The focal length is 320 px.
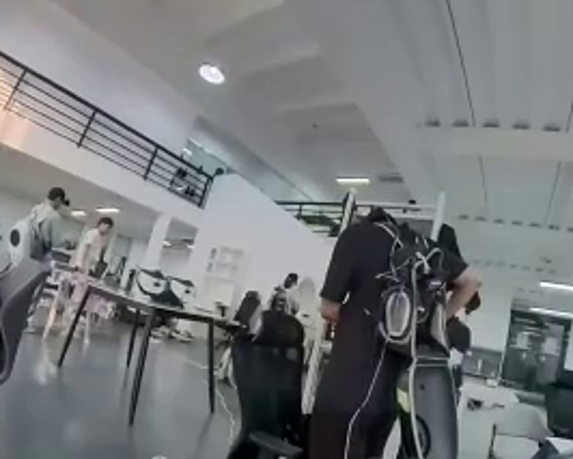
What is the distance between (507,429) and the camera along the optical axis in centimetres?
180.5

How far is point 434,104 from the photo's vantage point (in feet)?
7.48

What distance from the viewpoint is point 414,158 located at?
2682 millimetres

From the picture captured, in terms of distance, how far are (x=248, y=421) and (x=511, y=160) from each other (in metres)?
2.77

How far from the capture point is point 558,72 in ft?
4.89

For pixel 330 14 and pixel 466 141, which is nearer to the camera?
pixel 330 14

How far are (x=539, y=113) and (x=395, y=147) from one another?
3.741 feet

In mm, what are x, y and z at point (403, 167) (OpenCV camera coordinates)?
(999, -580, 2769)

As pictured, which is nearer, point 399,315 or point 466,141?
point 399,315

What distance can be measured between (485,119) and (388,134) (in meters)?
0.76

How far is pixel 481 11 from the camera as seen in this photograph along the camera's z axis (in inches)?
57.48

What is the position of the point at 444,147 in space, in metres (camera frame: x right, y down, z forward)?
(1.232, -0.714, 2.447)

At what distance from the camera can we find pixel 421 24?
1.72m

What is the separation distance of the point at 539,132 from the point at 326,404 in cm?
241.1

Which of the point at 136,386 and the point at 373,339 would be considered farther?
the point at 136,386

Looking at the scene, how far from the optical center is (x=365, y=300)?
1.09 metres

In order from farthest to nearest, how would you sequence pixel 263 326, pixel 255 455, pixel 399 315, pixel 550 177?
pixel 550 177
pixel 263 326
pixel 255 455
pixel 399 315

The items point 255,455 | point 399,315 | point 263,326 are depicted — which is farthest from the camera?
point 263,326

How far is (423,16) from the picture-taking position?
166.1 centimetres

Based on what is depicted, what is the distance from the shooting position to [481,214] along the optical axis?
3.50m

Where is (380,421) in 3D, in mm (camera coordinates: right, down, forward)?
(294, 657, 958)

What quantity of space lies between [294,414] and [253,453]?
33.4cm

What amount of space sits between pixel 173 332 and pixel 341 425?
16.447 feet
